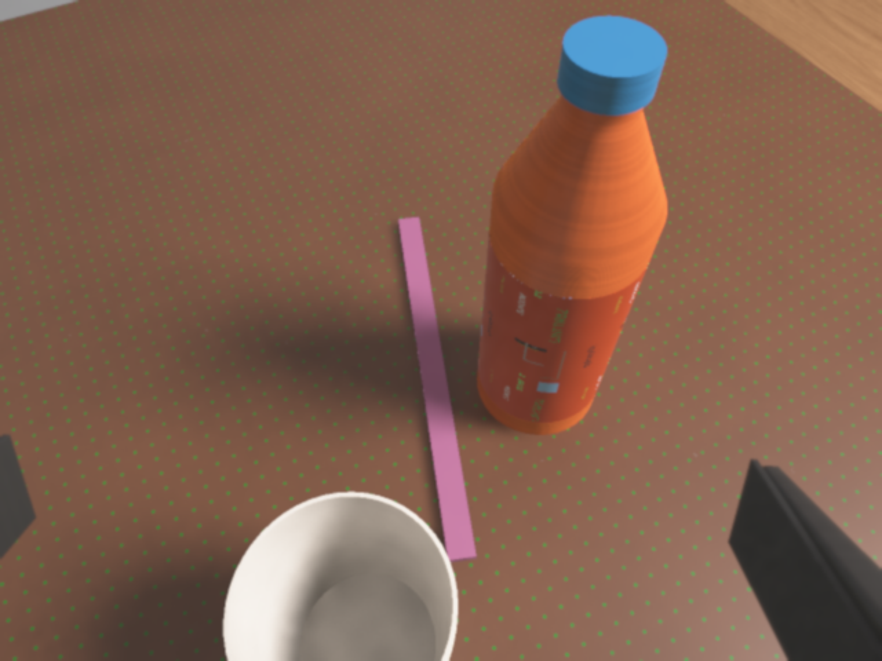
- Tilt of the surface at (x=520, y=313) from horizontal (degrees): 90°
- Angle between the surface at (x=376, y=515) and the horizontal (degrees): 88°
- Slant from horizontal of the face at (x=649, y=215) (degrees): 65°
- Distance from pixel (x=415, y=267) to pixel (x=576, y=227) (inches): 7 in
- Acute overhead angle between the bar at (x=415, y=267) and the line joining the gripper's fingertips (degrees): 80°
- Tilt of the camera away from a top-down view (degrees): 33°
